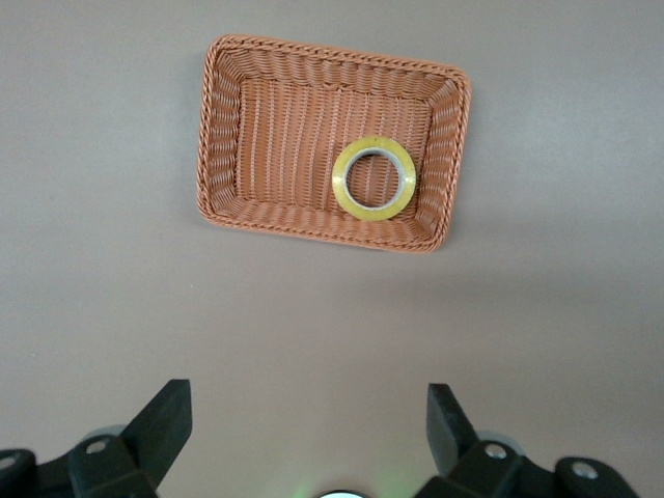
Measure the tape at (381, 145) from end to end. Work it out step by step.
True size ~ 11.2 cm
Edges: (374, 136), (374, 220)
Size in pixels = 220 - 136 = 84 px
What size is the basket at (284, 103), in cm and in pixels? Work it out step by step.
True size ~ 34.6 cm
Edges: (200, 125), (460, 163)
Size in pixels = sqrt((460 - 200)**2 + (163 - 125)**2) = 263 px
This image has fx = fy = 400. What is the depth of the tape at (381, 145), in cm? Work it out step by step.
Distance = focal length * true size / size in pixels = 400 * 11.2 / 84 = 53.3 cm
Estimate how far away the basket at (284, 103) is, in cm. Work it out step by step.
Distance = focal length * true size / size in pixels = 400 * 34.6 / 263 = 52.6 cm
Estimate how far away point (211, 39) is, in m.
0.56
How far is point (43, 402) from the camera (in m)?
0.67
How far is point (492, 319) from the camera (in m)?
0.63
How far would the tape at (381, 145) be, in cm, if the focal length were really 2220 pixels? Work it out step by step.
Distance = focal length * true size / size in pixels = 2220 * 11.2 / 84 = 296.0 cm
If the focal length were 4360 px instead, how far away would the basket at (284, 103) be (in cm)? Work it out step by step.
Distance = focal length * true size / size in pixels = 4360 * 34.6 / 263 = 573.6 cm
